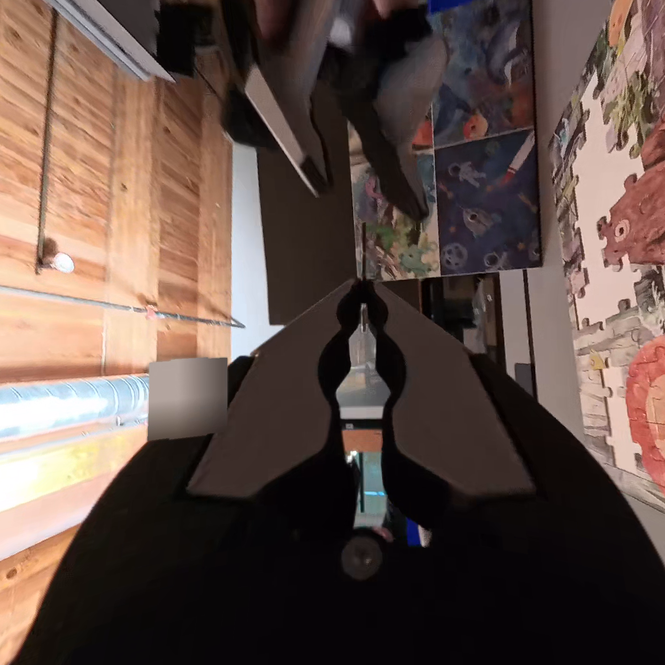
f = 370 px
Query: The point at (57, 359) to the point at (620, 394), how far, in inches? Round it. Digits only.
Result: 133
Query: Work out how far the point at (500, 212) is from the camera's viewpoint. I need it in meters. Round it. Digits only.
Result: 0.39
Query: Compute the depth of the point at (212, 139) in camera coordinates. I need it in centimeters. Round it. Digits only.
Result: 447
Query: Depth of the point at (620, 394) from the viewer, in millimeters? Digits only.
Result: 228
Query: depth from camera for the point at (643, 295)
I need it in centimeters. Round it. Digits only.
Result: 20
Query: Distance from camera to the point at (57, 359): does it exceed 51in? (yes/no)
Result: Yes.
